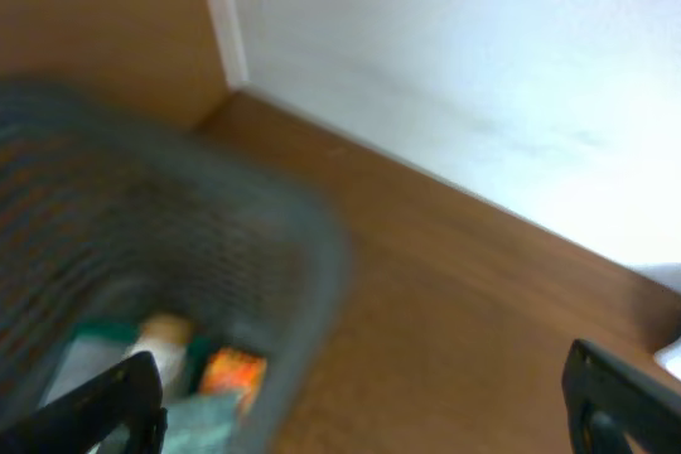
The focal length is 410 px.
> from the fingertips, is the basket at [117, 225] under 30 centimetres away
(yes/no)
no
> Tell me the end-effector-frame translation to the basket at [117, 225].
left by 22.5 centimetres, down by 9.5 centimetres, forward by 27.9 centimetres
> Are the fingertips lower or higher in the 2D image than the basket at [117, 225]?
lower
